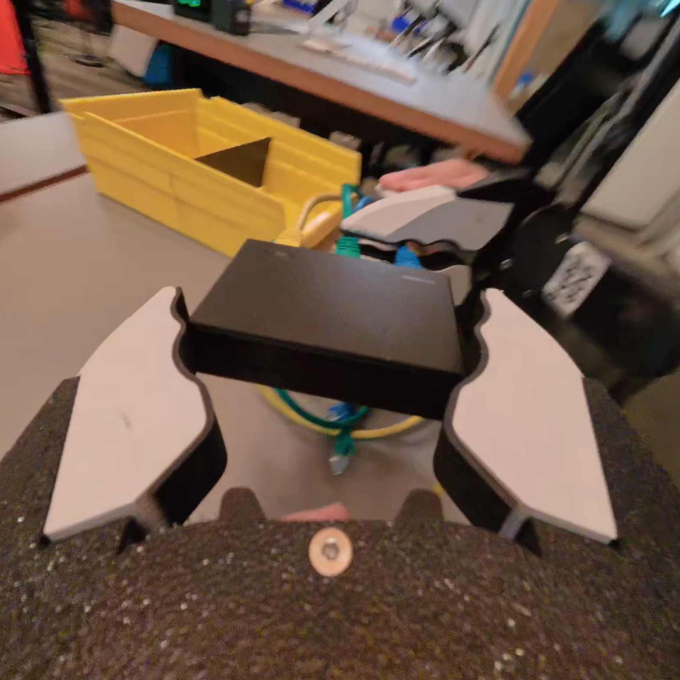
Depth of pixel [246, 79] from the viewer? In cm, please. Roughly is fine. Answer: Pixel [246, 79] sits about 59 cm away.
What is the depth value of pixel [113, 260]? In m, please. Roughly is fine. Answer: That's 0.36 m.
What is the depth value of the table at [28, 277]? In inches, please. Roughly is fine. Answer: 12 in, roughly.
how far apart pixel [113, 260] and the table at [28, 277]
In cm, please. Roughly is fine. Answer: Straight line: 7 cm.
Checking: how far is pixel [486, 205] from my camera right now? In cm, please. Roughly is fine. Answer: That's 18 cm.
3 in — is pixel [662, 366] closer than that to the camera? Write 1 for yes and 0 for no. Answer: 0
